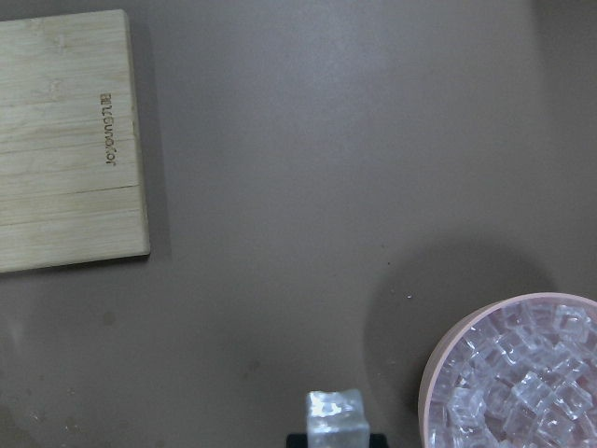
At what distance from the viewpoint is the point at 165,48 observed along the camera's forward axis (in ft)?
1.42

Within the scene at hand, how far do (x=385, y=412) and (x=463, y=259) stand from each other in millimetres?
162

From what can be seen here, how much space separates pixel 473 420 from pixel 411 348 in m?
0.08

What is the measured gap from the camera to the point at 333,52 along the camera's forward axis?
437 mm

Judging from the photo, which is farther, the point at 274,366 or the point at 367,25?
the point at 367,25

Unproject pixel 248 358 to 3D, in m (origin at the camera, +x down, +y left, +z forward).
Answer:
(0.128, 0.048, 0.405)

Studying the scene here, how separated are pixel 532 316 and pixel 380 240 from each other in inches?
5.65

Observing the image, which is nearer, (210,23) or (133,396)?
(133,396)

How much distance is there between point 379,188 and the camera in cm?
42.5

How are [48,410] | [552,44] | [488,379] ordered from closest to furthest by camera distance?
1. [488,379]
2. [48,410]
3. [552,44]

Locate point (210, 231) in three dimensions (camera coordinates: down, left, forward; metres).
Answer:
(0.008, 0.086, 0.416)

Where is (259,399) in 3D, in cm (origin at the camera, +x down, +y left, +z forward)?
(16.4, 3.7, 40.2)

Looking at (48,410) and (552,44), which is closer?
(48,410)

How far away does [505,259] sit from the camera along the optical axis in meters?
0.42

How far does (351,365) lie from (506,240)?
7.66 inches

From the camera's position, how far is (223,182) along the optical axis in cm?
42.1

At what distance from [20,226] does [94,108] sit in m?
0.13

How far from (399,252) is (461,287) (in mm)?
68

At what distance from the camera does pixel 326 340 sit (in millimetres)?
409

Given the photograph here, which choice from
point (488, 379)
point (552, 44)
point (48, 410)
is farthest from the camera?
point (552, 44)

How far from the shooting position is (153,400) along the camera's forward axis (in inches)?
15.72

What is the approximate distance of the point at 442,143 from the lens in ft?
1.42

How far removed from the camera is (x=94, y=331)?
40.3 centimetres
